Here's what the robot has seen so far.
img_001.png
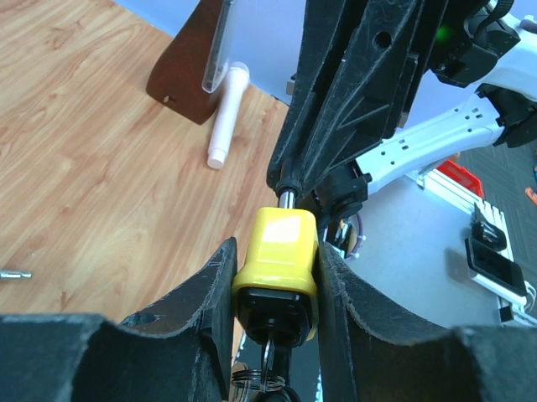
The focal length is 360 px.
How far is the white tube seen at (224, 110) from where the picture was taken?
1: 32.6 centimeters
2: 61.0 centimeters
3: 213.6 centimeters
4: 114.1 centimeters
2: 61.0 centimeters
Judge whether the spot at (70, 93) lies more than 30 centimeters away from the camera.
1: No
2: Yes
2: Yes
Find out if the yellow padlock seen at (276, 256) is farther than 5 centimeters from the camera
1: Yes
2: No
1: Yes
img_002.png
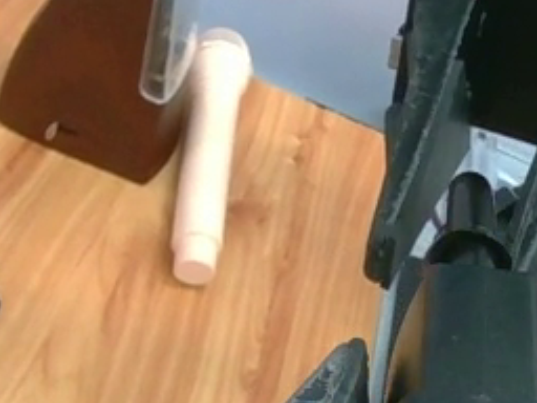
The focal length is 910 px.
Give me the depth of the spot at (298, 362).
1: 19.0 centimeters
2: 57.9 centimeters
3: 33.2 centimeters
2: 57.9 centimeters
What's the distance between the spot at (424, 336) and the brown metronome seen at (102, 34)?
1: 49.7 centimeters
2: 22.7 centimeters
1: 49.7 centimeters
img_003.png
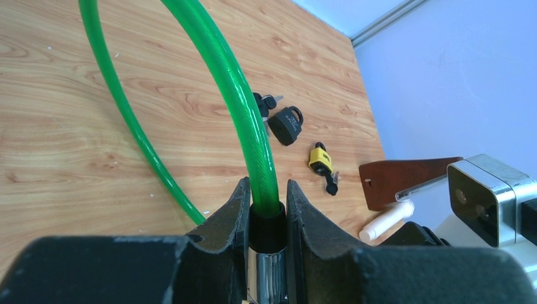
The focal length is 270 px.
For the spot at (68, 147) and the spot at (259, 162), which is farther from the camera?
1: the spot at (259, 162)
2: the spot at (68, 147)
2: the spot at (68, 147)
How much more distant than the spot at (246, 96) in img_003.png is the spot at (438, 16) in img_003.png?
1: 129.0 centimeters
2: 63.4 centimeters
2: 63.4 centimeters
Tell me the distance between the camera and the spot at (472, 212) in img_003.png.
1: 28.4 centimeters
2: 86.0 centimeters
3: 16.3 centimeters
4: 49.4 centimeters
3: 16.3 centimeters
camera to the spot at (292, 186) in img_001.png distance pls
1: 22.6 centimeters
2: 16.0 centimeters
2: 16.0 centimeters
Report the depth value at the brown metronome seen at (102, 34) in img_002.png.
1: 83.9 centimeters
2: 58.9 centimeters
2: 58.9 centimeters
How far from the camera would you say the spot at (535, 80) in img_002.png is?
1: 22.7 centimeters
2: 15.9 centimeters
1: 22.7 centimeters
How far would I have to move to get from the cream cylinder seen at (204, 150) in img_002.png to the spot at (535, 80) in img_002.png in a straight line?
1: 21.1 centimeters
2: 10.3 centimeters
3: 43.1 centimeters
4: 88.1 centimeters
3: 43.1 centimeters
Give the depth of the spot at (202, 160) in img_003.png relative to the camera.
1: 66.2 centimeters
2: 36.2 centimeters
2: 36.2 centimeters
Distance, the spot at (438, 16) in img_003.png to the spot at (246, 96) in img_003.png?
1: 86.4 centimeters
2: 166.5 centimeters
1: 86.4 centimeters
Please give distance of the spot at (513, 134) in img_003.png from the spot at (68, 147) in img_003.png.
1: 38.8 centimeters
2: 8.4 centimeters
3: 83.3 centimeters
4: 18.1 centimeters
3: 83.3 centimeters
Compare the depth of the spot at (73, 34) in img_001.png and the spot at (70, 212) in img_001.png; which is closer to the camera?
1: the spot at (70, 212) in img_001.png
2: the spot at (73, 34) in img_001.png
1: the spot at (70, 212) in img_001.png
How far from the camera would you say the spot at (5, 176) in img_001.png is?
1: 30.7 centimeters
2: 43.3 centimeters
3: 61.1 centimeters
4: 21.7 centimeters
2: 43.3 centimeters
